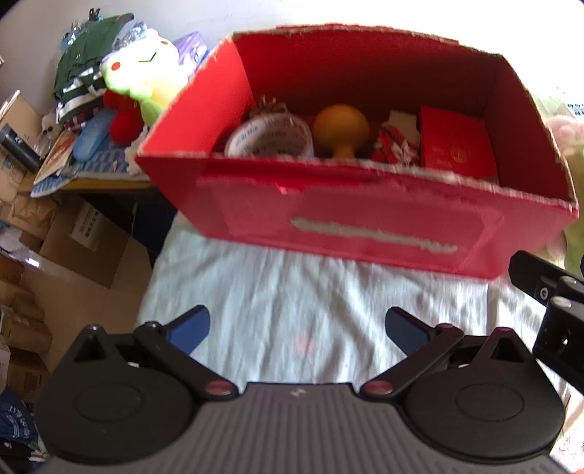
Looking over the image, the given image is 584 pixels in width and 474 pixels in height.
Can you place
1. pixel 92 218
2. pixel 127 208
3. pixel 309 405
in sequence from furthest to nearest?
pixel 92 218
pixel 127 208
pixel 309 405

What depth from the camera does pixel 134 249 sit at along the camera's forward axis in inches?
47.75

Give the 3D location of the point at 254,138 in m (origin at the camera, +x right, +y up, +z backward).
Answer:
(-0.048, 0.107, -0.265)

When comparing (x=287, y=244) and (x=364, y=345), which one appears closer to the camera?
(x=364, y=345)

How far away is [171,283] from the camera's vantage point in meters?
0.256

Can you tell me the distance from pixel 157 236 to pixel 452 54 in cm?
84.9

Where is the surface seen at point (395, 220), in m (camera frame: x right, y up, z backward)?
(0.057, 0.013, -0.156)

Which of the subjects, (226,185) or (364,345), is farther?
(364,345)

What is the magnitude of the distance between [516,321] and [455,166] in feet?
0.523

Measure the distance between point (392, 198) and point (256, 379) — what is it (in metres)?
0.179

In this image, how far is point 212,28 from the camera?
52.2 centimetres

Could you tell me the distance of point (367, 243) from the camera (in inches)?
7.72

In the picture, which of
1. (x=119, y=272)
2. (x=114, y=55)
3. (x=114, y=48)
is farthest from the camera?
(x=119, y=272)

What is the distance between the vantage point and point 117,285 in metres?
1.144

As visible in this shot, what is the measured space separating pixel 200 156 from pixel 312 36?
7.38 inches

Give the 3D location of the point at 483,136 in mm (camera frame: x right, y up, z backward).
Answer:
(195, 113, -225)

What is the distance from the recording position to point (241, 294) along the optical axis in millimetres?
241

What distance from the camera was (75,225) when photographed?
0.897m

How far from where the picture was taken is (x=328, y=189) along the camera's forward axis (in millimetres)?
140

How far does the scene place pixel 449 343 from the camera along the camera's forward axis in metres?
0.078

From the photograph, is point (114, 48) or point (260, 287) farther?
point (114, 48)

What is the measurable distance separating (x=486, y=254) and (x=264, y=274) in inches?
7.48

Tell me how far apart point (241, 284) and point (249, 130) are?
0.152 meters
